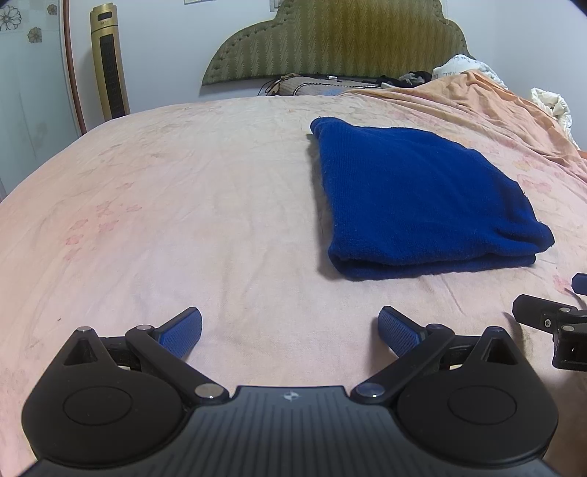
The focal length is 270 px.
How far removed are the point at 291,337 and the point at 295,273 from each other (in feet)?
0.167

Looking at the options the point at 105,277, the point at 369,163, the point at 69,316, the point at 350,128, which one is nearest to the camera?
the point at 69,316

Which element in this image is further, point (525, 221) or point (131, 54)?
point (131, 54)

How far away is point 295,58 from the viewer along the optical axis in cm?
125.0

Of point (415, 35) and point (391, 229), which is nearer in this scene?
point (391, 229)

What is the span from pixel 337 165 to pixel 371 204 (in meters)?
0.060

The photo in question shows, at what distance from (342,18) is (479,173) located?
4.883 ft

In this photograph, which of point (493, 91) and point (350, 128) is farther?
point (493, 91)

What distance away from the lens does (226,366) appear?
0.135 m

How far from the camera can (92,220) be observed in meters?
0.239

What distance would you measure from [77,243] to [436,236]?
313 millimetres

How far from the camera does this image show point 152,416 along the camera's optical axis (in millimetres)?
48

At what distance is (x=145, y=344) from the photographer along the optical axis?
80 millimetres

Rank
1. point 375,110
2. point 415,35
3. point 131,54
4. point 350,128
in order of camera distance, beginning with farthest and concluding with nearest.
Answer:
1. point 415,35
2. point 131,54
3. point 375,110
4. point 350,128

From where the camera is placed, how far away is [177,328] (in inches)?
4.33

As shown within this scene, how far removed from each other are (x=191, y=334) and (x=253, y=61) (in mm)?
1486

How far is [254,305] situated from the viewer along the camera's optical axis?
16.8 cm

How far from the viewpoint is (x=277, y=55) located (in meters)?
1.216

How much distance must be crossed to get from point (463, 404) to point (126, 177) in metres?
0.391

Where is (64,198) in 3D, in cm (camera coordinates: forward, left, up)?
(27.8, 30.8, 6.4)

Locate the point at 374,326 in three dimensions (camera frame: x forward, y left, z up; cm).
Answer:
(15.4, -5.0, -4.8)

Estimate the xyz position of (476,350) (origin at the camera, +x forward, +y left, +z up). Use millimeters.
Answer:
(70, -61, -35)

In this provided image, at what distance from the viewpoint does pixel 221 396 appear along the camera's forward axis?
0.061 meters
